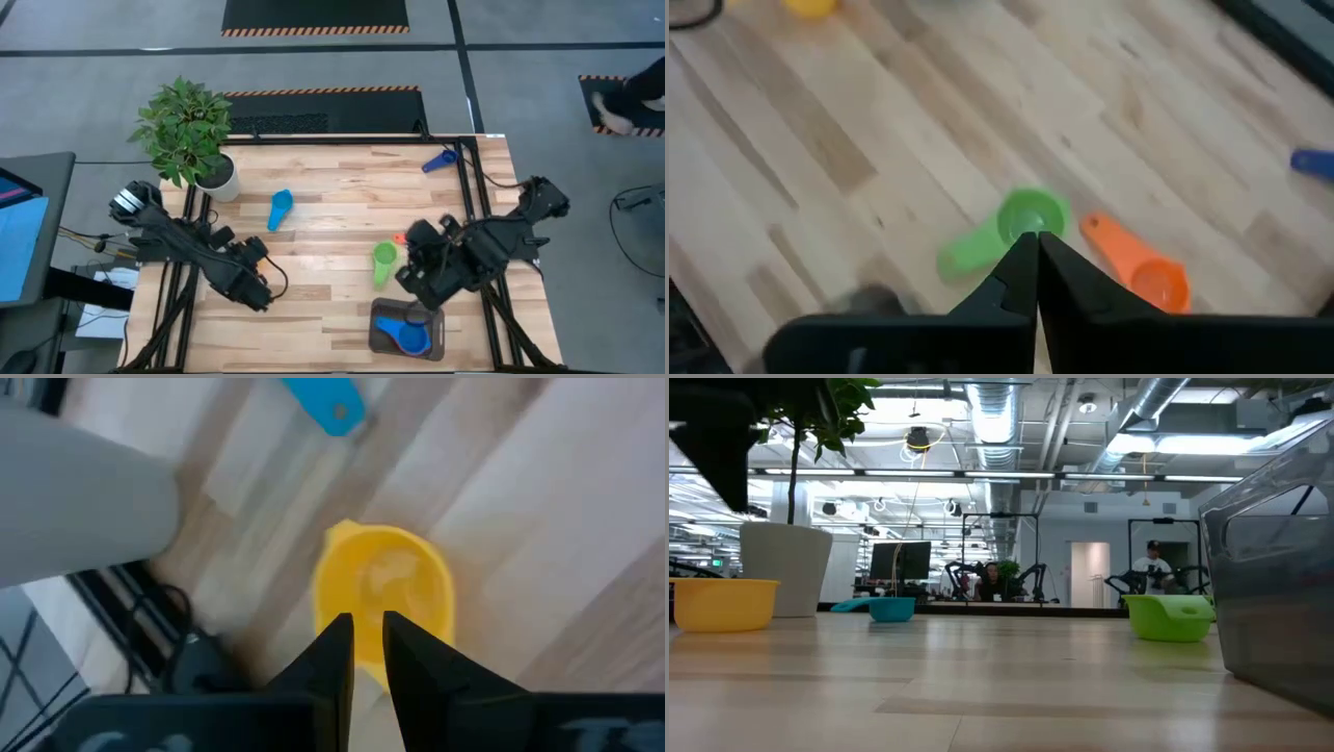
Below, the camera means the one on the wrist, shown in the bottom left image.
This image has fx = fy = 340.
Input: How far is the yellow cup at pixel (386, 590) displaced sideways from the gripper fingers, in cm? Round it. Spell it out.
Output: two centimetres to the right
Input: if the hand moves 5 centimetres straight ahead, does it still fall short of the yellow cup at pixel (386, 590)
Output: yes
